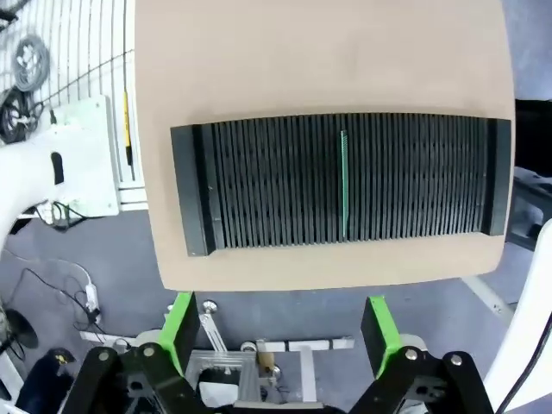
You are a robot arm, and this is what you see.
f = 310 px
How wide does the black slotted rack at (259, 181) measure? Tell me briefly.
The width across the black slotted rack at (259, 181) works out to 7.0 in.
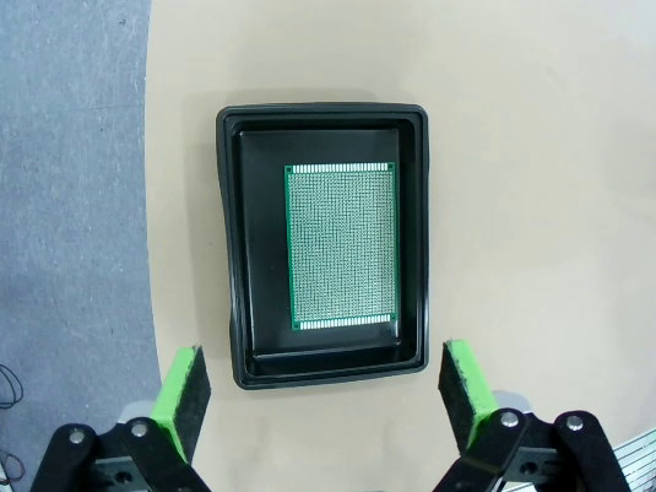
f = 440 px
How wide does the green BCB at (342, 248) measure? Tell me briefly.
The width across the green BCB at (342, 248) works out to 3.1 in.
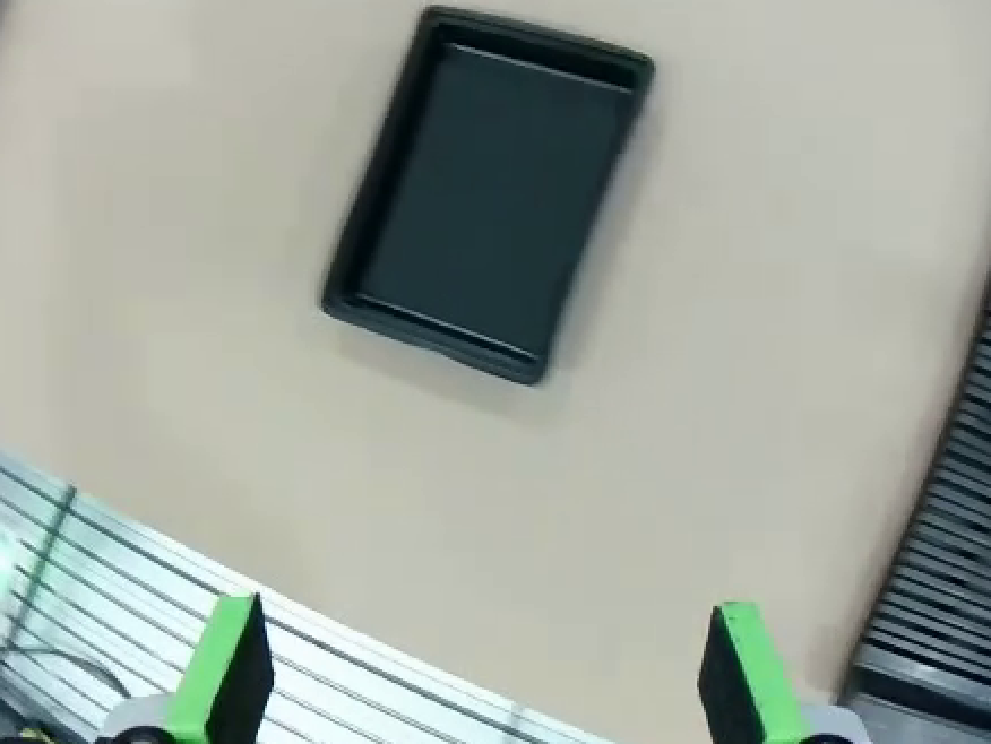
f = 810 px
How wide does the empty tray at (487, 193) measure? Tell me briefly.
The width across the empty tray at (487, 193) works out to 5.1 in.
